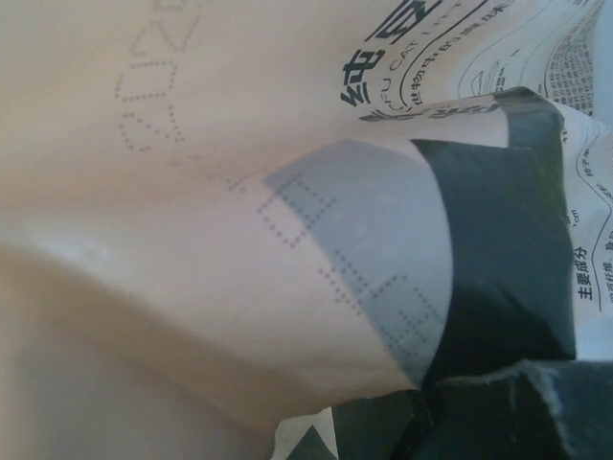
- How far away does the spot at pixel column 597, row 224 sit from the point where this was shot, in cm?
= 17.3
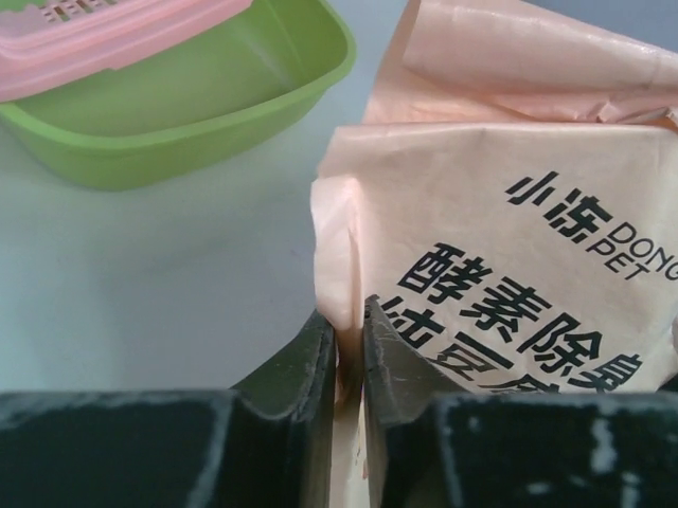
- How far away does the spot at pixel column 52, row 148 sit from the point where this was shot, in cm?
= 26.3
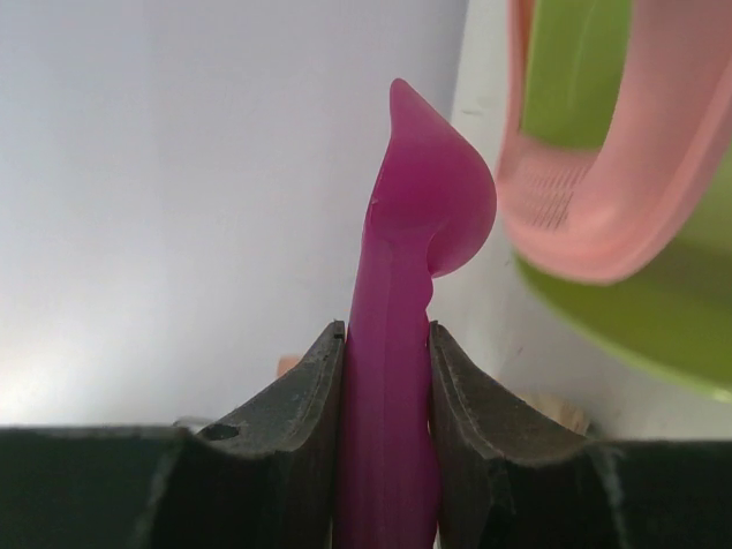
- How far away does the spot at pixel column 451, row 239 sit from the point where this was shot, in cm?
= 16.1
